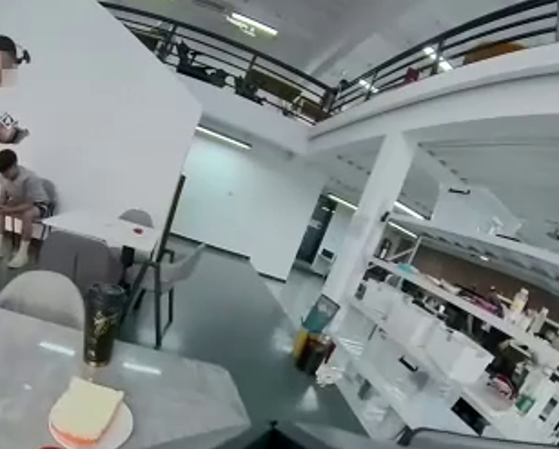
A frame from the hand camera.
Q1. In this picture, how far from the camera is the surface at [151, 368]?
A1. roughly 56.5cm

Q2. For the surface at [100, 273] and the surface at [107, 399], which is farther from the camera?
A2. the surface at [100, 273]

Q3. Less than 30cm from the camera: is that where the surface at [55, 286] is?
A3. no

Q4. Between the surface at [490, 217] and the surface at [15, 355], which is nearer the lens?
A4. the surface at [15, 355]

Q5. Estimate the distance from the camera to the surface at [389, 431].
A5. roughly 156.9cm

